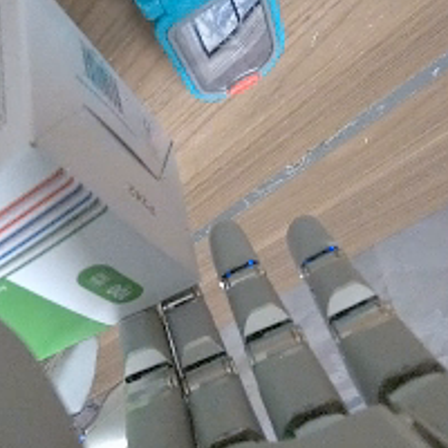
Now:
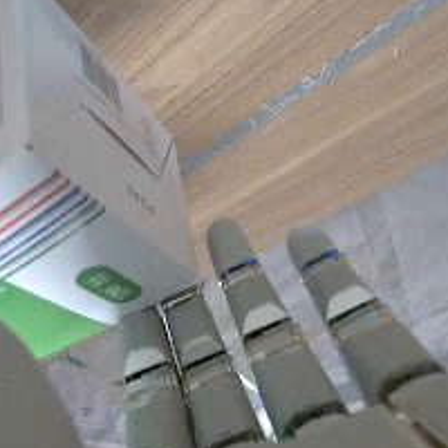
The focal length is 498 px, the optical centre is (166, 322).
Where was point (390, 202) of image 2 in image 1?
[385, 256]
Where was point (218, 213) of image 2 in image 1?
hidden
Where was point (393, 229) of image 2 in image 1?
[388, 280]
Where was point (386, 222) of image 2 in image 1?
[382, 274]
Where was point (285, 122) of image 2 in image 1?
[276, 199]
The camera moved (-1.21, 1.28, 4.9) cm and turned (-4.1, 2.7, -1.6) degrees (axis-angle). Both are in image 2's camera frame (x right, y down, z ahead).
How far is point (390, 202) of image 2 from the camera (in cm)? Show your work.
In image 1: (385, 256)
Lens distortion: small, but non-square pixels can throw off triangulation
Depth ~ 54.6 cm
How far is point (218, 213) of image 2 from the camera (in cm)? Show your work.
In image 1: hidden, so can't triangulate
Depth ~ 48.3 cm
